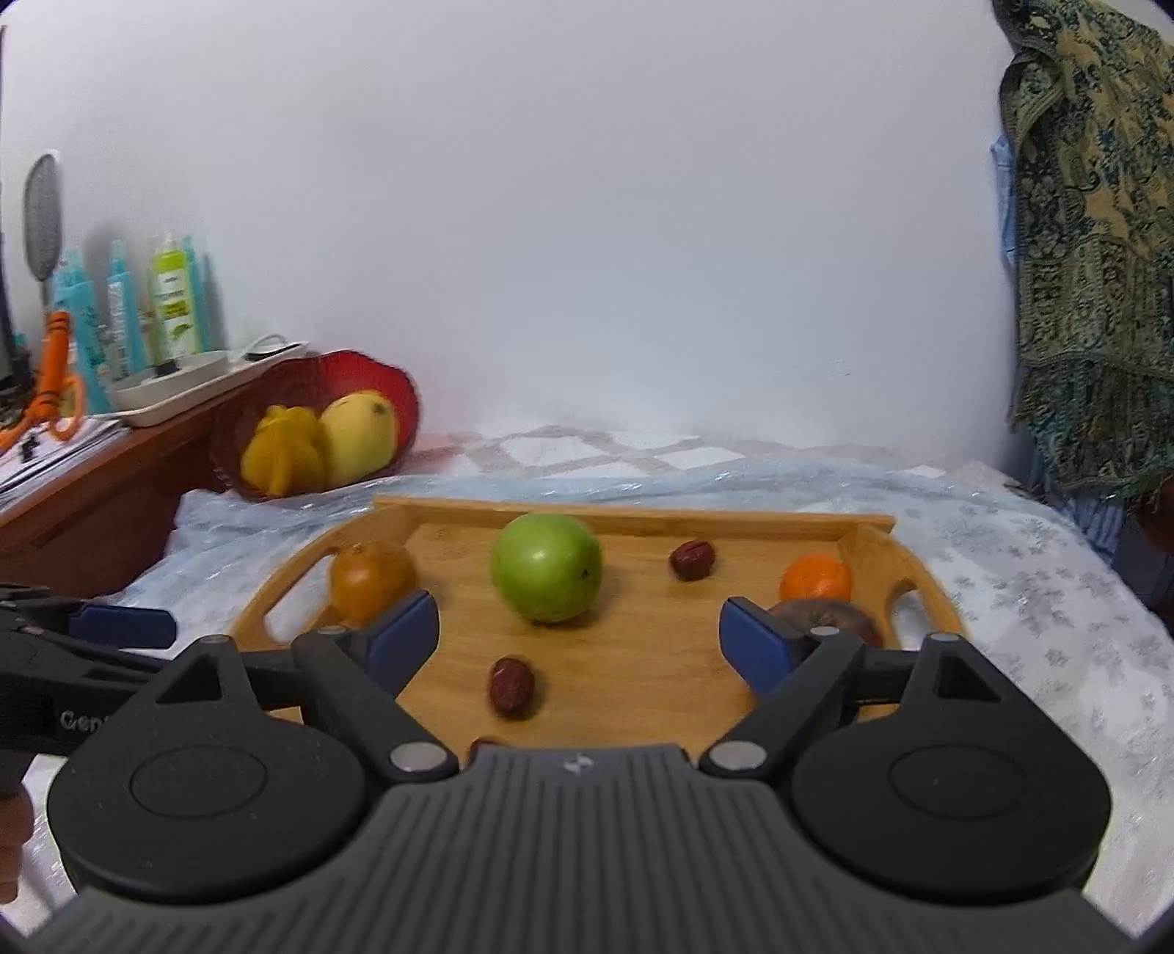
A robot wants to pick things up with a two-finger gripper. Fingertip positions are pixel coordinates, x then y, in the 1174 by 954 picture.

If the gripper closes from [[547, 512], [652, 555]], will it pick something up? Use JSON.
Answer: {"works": false, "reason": "misses"}

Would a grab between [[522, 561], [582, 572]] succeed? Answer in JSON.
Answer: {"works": false, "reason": "too_narrow"}

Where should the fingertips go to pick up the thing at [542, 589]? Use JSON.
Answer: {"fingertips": [[474, 571], [619, 569]]}

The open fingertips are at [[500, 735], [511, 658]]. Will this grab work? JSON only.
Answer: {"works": true}

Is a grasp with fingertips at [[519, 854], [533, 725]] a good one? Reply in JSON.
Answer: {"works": false, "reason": "misses"}

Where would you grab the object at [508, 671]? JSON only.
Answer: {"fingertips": [[469, 691], [557, 697]]}

